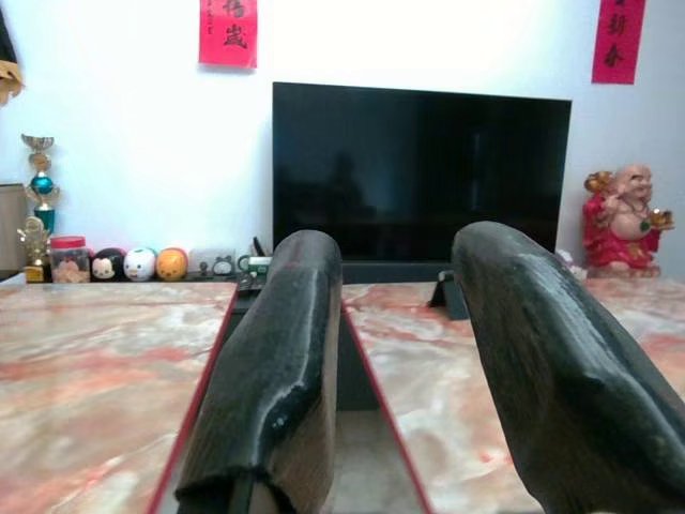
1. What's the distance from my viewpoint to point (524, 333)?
0.065 m
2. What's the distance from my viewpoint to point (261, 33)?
1.532 m
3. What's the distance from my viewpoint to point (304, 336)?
0.060 m
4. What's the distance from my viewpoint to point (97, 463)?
0.365 m
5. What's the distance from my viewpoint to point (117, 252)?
1.581 m
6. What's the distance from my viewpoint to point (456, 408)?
0.473 m
